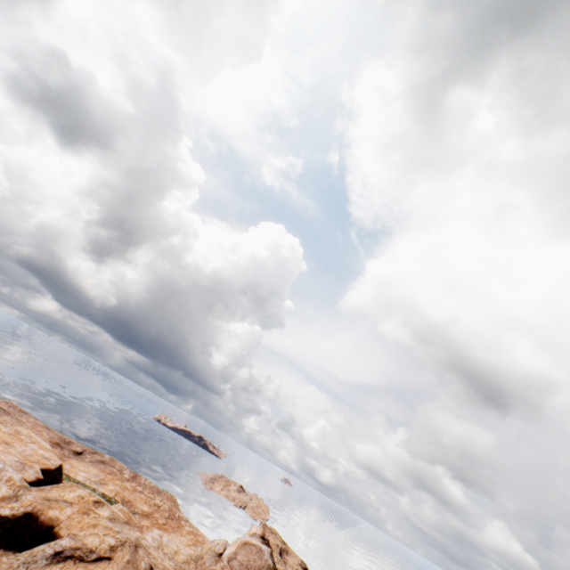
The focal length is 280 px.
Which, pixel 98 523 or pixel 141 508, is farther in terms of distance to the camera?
pixel 141 508

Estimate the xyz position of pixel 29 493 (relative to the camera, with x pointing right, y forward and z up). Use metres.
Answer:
(-17.54, 19.59, -14.36)

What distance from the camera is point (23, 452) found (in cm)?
2661

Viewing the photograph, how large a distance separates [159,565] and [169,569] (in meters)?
1.06

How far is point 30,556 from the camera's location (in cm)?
1695

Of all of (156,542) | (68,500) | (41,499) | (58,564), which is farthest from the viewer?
(156,542)

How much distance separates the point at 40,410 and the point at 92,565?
76822 millimetres

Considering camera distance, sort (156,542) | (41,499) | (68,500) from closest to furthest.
(41,499), (68,500), (156,542)

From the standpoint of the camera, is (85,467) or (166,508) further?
(166,508)

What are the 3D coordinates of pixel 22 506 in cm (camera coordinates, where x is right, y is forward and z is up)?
(-1694, 1841, -1429)

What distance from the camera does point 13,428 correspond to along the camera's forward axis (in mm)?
29625

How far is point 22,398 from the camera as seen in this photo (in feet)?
243

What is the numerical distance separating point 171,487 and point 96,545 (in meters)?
67.4

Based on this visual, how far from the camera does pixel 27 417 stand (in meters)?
35.8

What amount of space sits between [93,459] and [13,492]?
24.7 metres

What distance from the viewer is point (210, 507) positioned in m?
76.8

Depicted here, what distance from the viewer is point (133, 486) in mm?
40281

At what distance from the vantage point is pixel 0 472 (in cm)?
1962

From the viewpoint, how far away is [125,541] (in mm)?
20984

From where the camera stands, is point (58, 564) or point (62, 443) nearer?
point (58, 564)

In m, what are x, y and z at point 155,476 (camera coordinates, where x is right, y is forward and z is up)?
(-34.02, 74.81, -50.38)

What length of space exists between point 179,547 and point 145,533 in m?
4.58

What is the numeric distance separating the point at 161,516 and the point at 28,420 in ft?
69.5
